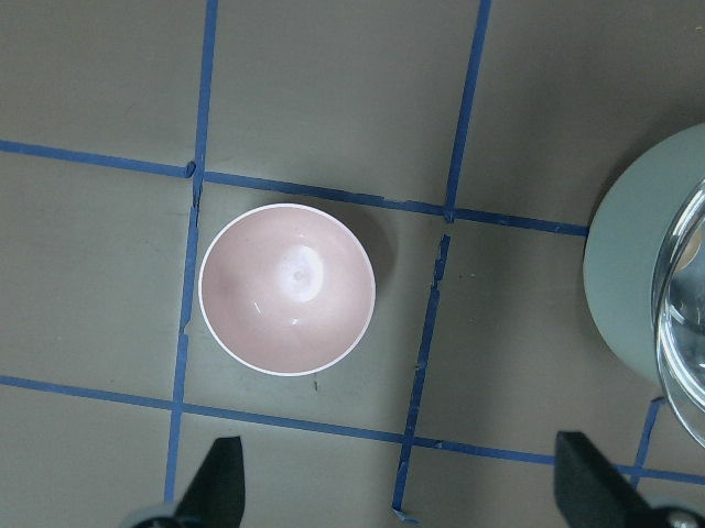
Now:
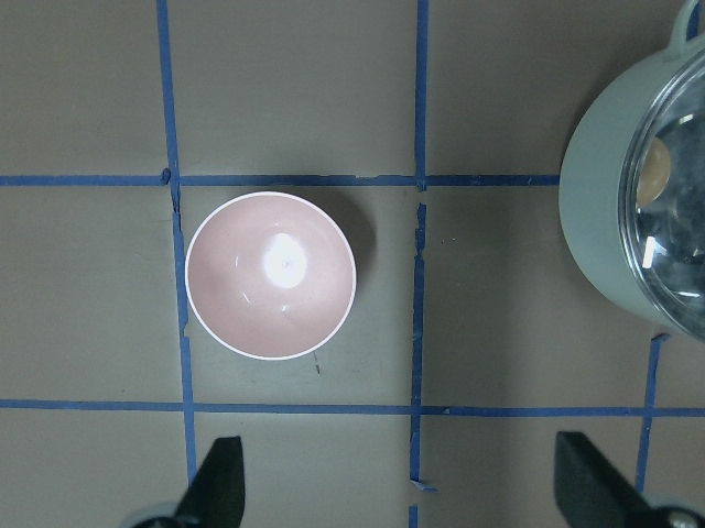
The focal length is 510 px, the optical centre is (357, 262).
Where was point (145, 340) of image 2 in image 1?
[143, 333]
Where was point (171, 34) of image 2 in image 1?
[217, 25]
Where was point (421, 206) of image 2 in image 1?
[445, 237]
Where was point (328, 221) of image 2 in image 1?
[353, 241]
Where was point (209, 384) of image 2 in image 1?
[202, 386]
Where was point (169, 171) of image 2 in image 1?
[194, 164]
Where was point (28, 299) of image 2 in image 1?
[25, 274]
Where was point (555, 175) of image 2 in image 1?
[585, 226]
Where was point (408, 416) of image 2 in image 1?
[399, 445]
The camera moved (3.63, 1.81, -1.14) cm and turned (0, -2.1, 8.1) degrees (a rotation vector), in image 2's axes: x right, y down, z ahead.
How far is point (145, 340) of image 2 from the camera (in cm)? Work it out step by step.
In image 1: (143, 333)
Lens distortion: small
With the camera's turn undone = (143, 333) rotated by (0, 2.1, -8.1) degrees = (176, 360)
Parallax in x = 176 − 145 = 31 px
Pixels from centre = 176 − 357 = -181 px
Depth = (focal length × move right − pixels from centre × move ahead) ÷ parallax = (510 × 3.63 − (-181) × (-1.14)) ÷ 31 = (1851.3 − 206.34) ÷ 31 = 1644.96 ÷ 31 = 53.1 cm
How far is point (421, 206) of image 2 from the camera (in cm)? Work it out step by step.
In image 1: (445, 237)
Lens distortion: small
With the camera's turn undone = (445, 237) rotated by (0, 2.1, -8.1) degrees = (460, 223)
Parallax in x = 460 − 421 = 39 px
Pixels from centre = 460 − 357 = 103 px
Depth = (focal length × move right − pixels from centre × move ahead) ÷ parallax = (510 × 3.63 − 103 × (-1.14)) ÷ 39 = (1851.3 − (-117.42)) ÷ 39 = 1968.72 ÷ 39 = 50.5 cm
